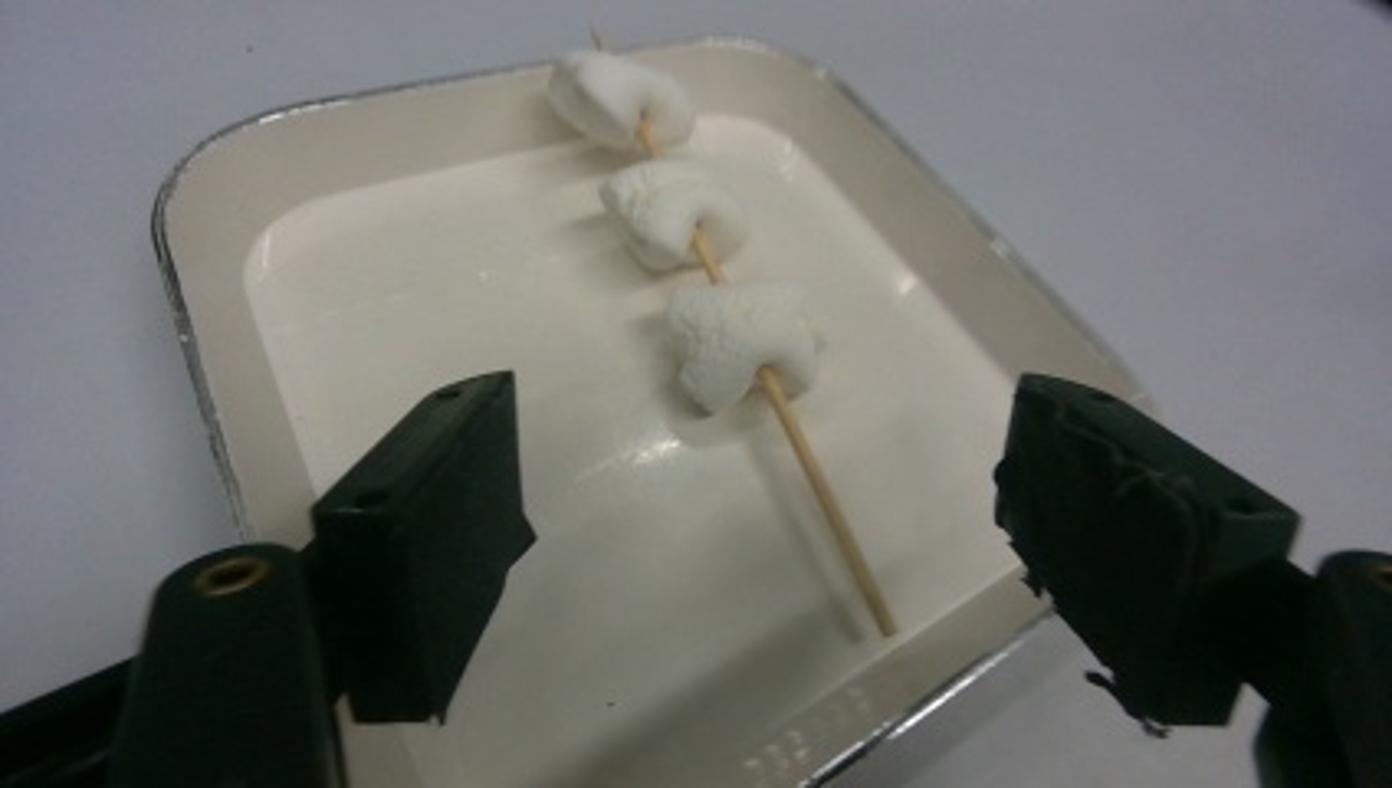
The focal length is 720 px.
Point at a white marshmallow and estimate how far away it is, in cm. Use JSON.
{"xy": [605, 90], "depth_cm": 15.6}
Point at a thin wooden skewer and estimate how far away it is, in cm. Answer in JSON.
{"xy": [769, 382], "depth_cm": 13.5}
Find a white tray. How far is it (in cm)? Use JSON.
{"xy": [392, 254], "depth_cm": 14.7}
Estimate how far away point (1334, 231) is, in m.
0.213
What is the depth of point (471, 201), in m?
0.159
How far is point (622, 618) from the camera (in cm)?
11.5
